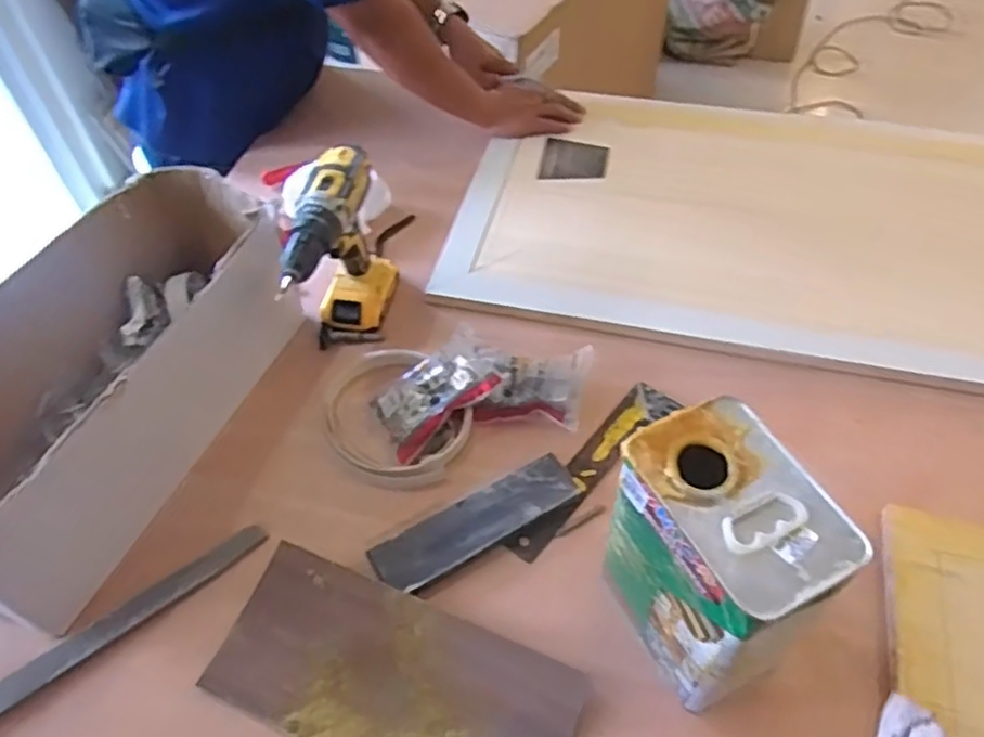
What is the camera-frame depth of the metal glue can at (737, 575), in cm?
60.8
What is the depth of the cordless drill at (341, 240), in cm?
84.8
